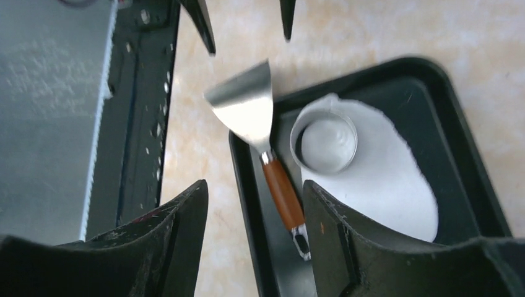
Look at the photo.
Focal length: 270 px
1. Which way along the image's horizontal axis does the black tray at <405, 86> need to go to meet the brown wooden handle? Reply with left or right.
Left.
2. On the screen, which way vertically is the brown wooden handle from the black tray at <405, 86>? Up or down?
Down.
